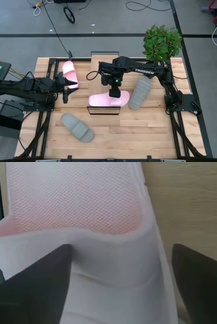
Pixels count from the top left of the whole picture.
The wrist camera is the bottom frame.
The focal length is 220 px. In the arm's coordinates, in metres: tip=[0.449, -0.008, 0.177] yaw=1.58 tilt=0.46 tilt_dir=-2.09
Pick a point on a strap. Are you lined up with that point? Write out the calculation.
Strap: at (106, 259)
Going straight down, the gripper lands at: (126, 249)
Error right in the image ≈ -0.011 m
Error up in the image ≈ -0.007 m
Image right, in the arm's axes = (cos(yaw), sin(yaw)) = (cos(1.58), sin(1.58)) = (-0.009, 1.000)
Image up, in the arm's axes = (-sin(yaw), cos(yaw)) = (-1.000, -0.009)
Move = error right × image right + error up × image up = -0.011 × (-0.009, 1.000) + (-0.007) × (-1.000, -0.009) = (0.007, -0.011) m
New position = tip + move = (0.449, -0.008) + (0.007, -0.011) = (0.456, -0.019) m
Distance to move = √(0.007² + (-0.011)²) = 0.013 m
Lined up (within 0.02 m)? 0.013 < 0.02, so yes
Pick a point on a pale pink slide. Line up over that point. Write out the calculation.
Pale pink slide: at (65, 165)
Going straight down, the gripper lands at: (126, 249)
Error right in the image ≈ -0.042 m
Error up in the image ≈ 0.044 m
Image right, in the arm's axes = (cos(yaw), sin(yaw)) = (cos(1.58), sin(1.58)) = (-0.009, 1.000)
Image up, in the arm's axes = (-sin(yaw), cos(yaw)) = (-1.000, -0.009)
Move = error right × image right + error up × image up = -0.042 × (-0.009, 1.000) + 0.044 × (-1.000, -0.009) = (-0.044, -0.042) m
New position = tip + move = (0.449, -0.008) + (-0.044, -0.042) = (0.405, -0.050) m
Distance to move = √((-0.044)² + (-0.042)²) = 0.061 m
Lined up before the move (within 0.02 m)? 0.061 ≥ 0.02, so no
